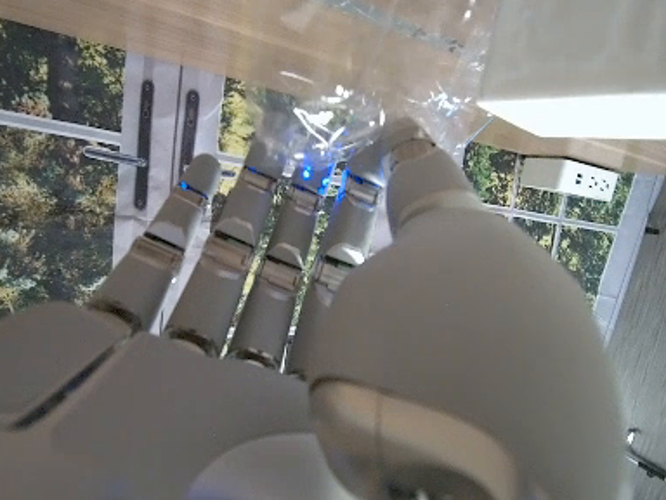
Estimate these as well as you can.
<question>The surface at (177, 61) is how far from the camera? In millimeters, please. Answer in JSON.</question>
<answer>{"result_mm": 393}</answer>
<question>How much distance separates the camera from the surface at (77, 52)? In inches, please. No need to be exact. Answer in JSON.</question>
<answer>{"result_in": 15}</answer>
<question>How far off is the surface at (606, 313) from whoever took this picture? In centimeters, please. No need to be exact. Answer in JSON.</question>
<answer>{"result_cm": 83}</answer>
